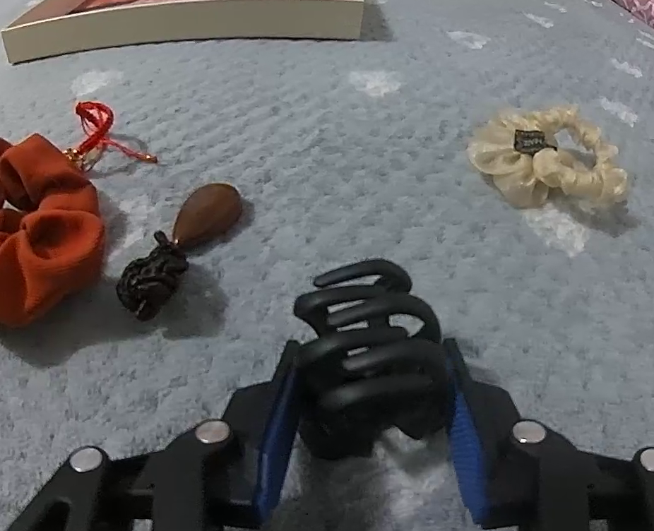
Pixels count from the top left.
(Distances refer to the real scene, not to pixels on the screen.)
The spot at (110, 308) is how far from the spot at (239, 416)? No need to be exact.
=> Roughly 87 millimeters.
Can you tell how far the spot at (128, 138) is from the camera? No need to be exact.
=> The camera is 213 millimeters from the spot at (128, 138).
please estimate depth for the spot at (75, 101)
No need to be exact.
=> About 241 millimeters from the camera.
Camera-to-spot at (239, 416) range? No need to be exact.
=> It's about 87 millimeters away.
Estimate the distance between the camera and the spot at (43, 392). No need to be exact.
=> 121 millimeters, roughly.
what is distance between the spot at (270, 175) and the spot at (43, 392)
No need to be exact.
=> I'd say 135 millimeters.
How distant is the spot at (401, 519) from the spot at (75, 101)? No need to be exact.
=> They're about 293 millimeters apart.
